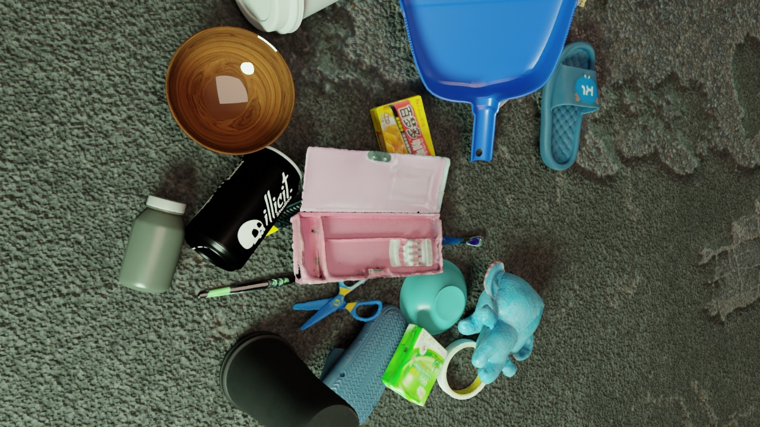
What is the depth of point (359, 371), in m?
0.744
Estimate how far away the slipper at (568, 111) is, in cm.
89.2
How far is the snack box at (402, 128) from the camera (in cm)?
79.4
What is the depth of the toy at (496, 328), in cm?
84.0
